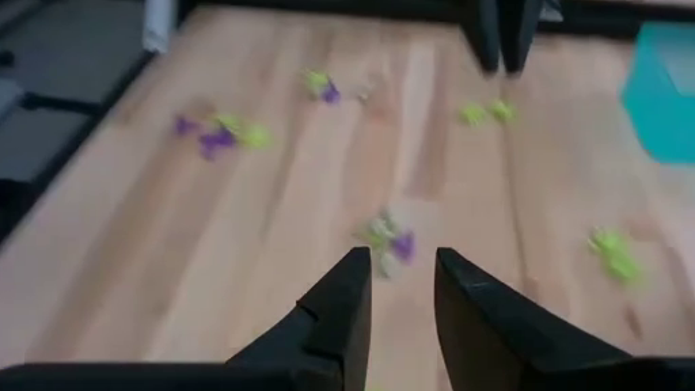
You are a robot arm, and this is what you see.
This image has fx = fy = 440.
Please give distance of the surface at (147, 216) from the surface at (11, 321). No need to be exact. Reply in plain English.
About 105mm.
Depth reading at the surface at (448, 245)? No need to be exact. Reply in plain English.
That's 323mm.
Distance, the surface at (159, 54) to the surface at (299, 140)? No need to be exact. Reply in plain English.
Just about 215mm.
